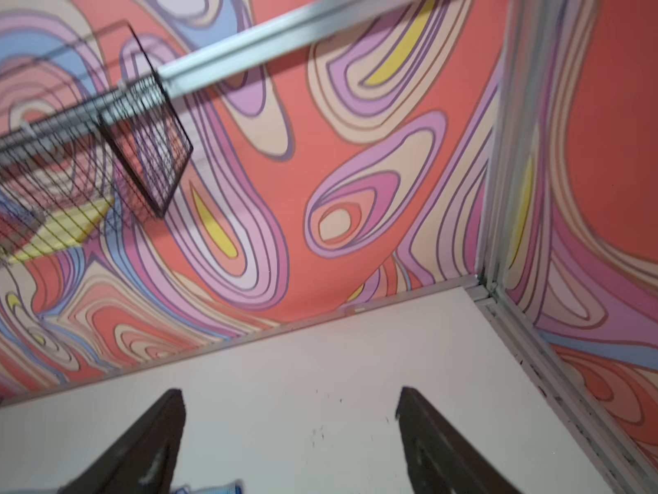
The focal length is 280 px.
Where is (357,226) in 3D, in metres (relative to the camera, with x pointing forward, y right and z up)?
(0.503, 0.046, 0.034)

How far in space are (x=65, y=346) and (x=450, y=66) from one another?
0.854m

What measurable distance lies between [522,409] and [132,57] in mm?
662

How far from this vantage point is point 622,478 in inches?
13.81

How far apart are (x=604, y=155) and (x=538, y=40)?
0.142m

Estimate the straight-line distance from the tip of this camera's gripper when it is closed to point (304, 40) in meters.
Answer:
0.349

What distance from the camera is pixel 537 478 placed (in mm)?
352

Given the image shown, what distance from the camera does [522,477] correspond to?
35.5cm

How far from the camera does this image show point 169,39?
31.3cm

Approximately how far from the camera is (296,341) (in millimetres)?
545

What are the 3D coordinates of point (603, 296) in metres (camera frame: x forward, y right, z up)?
(0.352, 0.306, -0.052)

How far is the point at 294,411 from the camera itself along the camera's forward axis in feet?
1.472

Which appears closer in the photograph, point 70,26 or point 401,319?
point 70,26

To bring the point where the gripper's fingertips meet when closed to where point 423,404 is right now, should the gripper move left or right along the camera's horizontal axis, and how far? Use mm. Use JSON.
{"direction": "right", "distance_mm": 32}

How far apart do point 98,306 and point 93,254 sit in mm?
121

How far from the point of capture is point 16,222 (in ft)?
1.229

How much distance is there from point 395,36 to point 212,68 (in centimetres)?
22.7

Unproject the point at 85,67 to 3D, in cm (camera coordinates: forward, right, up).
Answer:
(31.2, -30.6, 21.1)

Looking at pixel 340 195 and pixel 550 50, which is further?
pixel 340 195

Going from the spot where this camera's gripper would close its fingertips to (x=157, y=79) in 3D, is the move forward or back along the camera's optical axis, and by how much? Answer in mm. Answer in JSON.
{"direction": "forward", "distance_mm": 200}

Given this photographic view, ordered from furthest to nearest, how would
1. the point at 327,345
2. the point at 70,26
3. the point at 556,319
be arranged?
the point at 327,345 → the point at 556,319 → the point at 70,26

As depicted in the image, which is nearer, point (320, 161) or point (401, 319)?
point (320, 161)

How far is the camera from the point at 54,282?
0.459 metres

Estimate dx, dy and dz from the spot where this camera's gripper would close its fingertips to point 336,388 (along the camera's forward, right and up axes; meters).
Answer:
(0.371, 0.016, -0.170)

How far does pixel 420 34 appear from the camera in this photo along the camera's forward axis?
357mm

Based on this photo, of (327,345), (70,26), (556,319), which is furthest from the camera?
(327,345)

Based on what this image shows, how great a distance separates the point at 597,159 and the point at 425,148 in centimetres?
18.6
